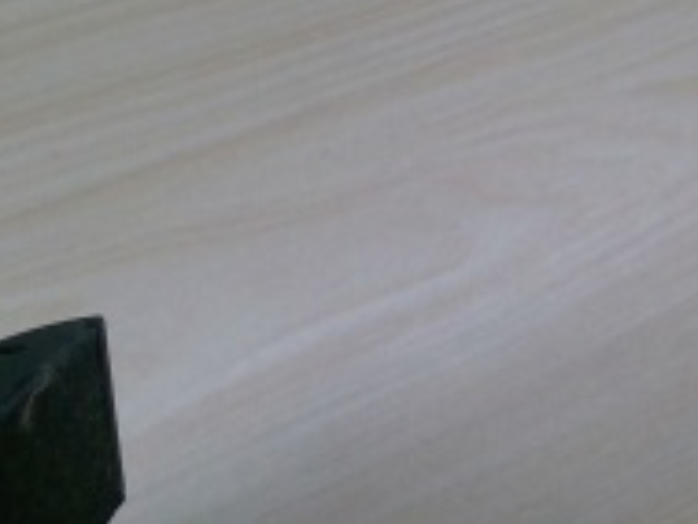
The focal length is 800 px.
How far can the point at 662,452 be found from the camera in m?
0.153

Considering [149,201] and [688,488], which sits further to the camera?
[149,201]

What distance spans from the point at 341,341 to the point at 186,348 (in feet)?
0.111

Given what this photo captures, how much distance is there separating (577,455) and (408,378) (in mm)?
38

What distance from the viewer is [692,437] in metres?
0.154

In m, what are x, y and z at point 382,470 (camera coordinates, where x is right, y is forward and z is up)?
(0.007, 0.158, -0.042)

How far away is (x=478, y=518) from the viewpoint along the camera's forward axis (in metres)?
0.151

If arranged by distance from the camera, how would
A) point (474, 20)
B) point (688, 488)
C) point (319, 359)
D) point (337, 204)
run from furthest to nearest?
point (474, 20) > point (337, 204) > point (319, 359) > point (688, 488)

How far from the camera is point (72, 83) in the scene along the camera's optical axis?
0.226 meters

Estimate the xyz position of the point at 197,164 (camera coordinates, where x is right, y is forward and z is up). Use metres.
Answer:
(-0.037, 0.206, 0.024)

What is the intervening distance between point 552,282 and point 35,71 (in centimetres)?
15.1

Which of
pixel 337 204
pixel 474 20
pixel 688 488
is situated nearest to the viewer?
pixel 688 488

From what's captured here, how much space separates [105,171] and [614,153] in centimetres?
12.7

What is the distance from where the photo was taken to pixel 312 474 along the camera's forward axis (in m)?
0.160

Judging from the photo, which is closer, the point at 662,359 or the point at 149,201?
the point at 662,359

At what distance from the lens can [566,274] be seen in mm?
177

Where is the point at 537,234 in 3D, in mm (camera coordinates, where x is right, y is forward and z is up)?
(44, 184, 6)

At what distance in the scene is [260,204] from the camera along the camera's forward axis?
197 millimetres

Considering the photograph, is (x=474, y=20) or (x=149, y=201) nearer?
(x=149, y=201)

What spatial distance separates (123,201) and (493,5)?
0.373ft

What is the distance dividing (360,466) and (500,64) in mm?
115

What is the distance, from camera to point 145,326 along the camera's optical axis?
182 mm

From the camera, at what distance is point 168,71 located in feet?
0.739
